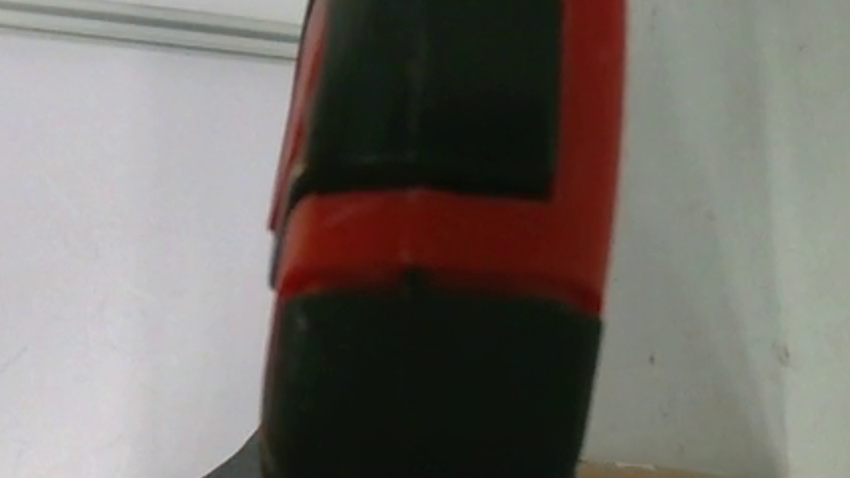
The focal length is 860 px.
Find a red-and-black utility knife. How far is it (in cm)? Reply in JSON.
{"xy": [442, 204], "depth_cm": 4.9}
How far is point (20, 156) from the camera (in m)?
0.784
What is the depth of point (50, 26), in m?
0.803
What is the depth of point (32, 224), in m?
0.776
